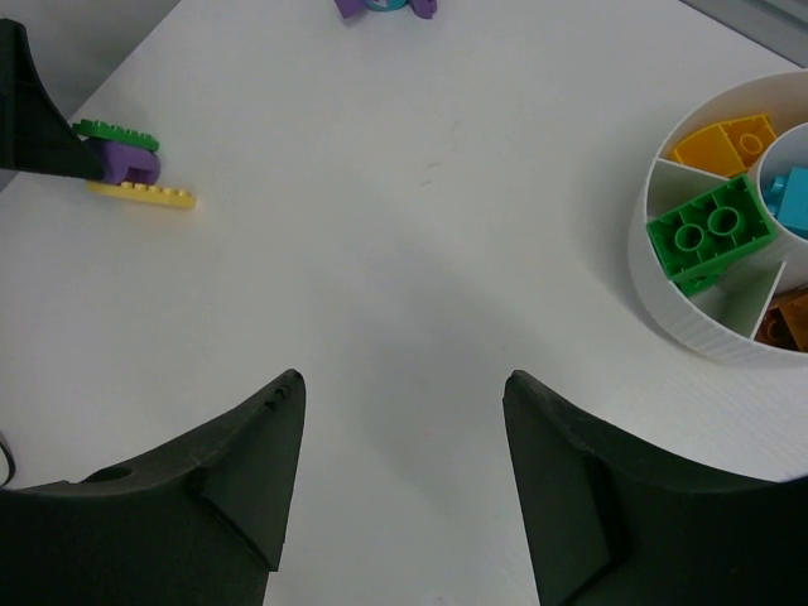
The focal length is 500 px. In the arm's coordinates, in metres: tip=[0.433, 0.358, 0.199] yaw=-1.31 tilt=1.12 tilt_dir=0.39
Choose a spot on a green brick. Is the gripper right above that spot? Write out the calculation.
Green brick: at (722, 226)
Going straight down, the gripper lands at: (481, 415)
Gap right in the picture ≈ 0.127 m
Gap up in the picture ≈ 0.078 m
Picture right, in the arm's axes = (cos(yaw), sin(yaw)) = (cos(-1.31), sin(-1.31)) = (0.258, -0.966)
Picture up, in the arm's axes = (-sin(yaw), cos(yaw)) = (0.966, 0.258)
Move = gap right × picture right + gap up × picture up = 0.127 × (0.258, -0.966) + 0.078 × (0.966, 0.258) = (0.108, -0.103) m
Target = tip + move = (0.433, 0.358) + (0.108, -0.103) = (0.541, 0.255) m
Distance to move = √(0.108² + (-0.103)²) = 0.149 m
Lined up (within 0.02 m)? 0.149 ≥ 0.02, so no
